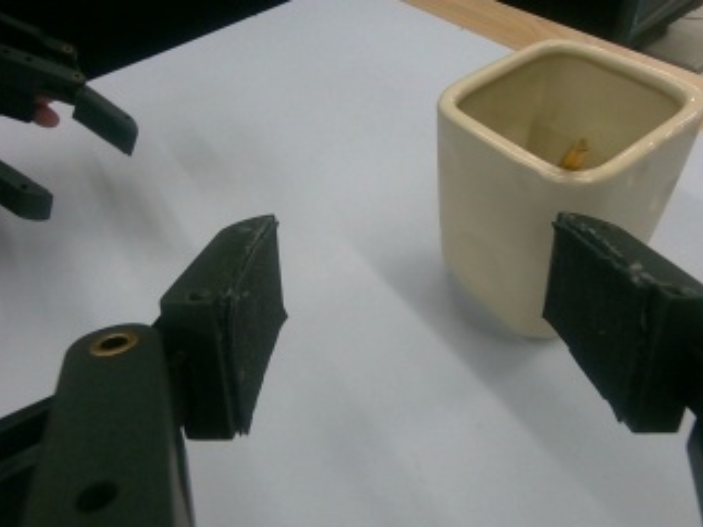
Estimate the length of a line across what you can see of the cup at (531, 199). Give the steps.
Real size ≈ 12.9 cm
Endpoints: (483, 308), (598, 50)
Size in pixels = √((598 − 483)² + (308 − 50)²) = 282 px
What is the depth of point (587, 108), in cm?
22.3
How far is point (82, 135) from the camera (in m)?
0.41
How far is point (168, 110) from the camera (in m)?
0.42
